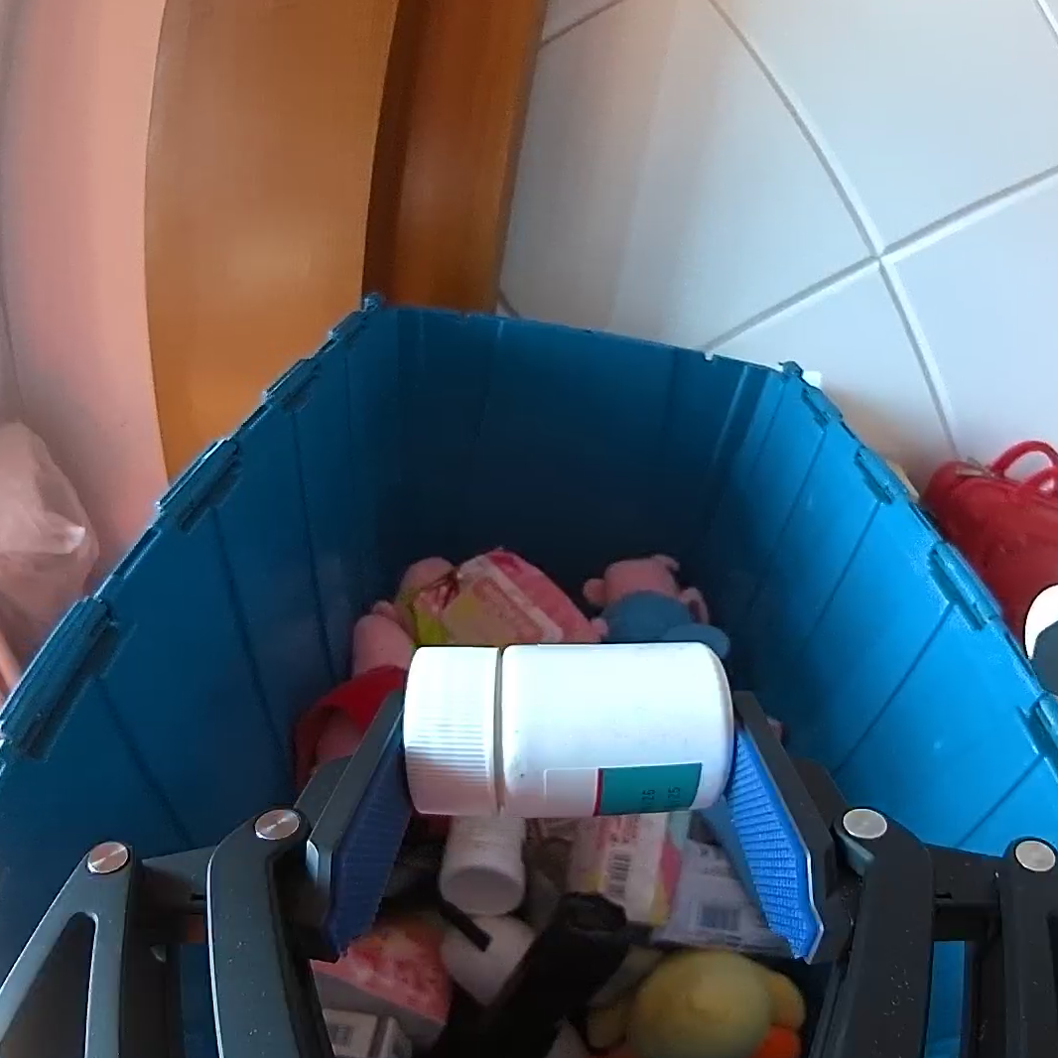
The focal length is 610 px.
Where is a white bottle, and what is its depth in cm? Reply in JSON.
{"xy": [537, 731], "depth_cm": 9.7}
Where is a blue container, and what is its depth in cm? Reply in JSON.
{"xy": [455, 436], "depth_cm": 57.5}
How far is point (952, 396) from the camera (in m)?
0.673
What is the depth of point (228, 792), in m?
0.240
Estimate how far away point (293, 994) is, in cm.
4.6
